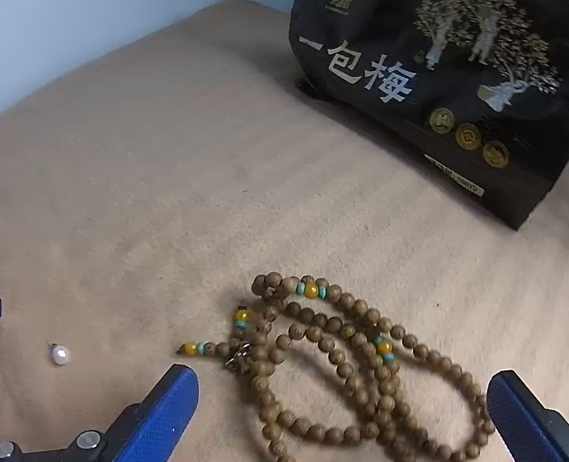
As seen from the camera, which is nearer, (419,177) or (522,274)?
(522,274)

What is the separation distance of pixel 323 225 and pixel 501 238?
111 mm

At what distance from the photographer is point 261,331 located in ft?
0.443

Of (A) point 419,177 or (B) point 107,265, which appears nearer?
(B) point 107,265

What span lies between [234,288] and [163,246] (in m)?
0.047

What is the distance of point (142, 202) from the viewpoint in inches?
7.73

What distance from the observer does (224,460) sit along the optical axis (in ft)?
0.361

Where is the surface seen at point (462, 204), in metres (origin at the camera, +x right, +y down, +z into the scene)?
(0.112, -0.019, 0.202)

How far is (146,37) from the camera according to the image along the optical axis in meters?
0.396

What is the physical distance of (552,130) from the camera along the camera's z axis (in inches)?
5.56

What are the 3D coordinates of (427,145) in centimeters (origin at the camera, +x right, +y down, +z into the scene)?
(9.0, -5.7, 20.8)

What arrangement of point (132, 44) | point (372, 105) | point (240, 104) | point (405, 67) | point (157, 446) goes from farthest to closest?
point (132, 44)
point (240, 104)
point (372, 105)
point (405, 67)
point (157, 446)

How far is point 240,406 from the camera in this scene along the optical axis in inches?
4.91

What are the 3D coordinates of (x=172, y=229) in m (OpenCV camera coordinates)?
(-0.061, -0.002, 0.183)

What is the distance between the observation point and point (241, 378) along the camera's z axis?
0.434 feet

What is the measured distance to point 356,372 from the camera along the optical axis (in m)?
0.132

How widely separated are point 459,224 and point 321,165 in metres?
0.093

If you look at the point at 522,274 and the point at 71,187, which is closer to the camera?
the point at 522,274

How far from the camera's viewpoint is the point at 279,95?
0.914 feet

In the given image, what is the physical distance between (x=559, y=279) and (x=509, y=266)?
39 millimetres

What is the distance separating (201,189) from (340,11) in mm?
164

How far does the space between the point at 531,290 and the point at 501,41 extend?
0.144 m

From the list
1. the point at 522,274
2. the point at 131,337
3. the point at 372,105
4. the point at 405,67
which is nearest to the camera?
the point at 131,337
